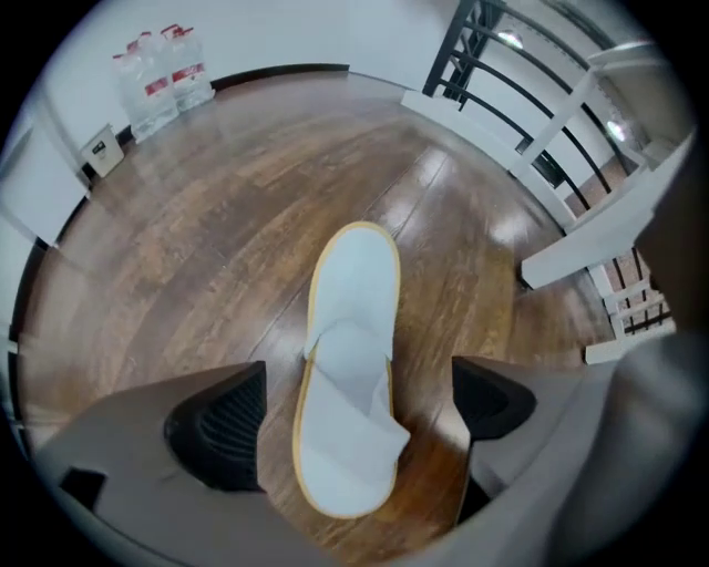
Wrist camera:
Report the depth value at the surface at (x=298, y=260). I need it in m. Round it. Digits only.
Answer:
0.21
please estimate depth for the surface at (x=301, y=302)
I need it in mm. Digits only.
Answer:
188
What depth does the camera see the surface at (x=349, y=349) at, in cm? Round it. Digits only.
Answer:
15
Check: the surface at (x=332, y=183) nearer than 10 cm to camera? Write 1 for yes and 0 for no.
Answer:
0
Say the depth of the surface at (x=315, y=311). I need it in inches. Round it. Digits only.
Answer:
7
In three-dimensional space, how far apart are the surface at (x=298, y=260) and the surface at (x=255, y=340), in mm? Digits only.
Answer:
109
